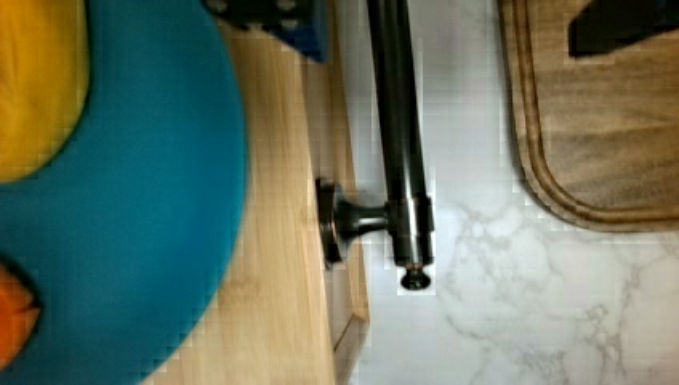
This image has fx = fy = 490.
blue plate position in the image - (x=151, y=199)
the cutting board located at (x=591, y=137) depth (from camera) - 31.1 cm.
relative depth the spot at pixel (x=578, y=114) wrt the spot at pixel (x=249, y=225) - 8.1 cm.
